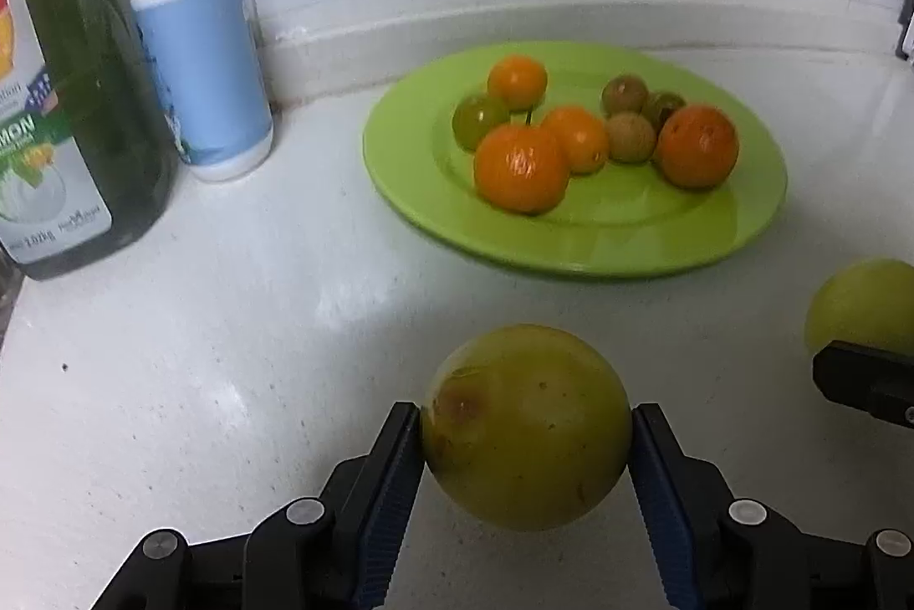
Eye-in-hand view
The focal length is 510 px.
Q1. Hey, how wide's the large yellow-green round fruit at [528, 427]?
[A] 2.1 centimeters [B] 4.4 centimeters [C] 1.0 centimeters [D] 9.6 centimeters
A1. [B] 4.4 centimeters

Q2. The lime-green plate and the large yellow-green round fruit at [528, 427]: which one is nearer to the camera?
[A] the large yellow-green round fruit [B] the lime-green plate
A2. [A] the large yellow-green round fruit

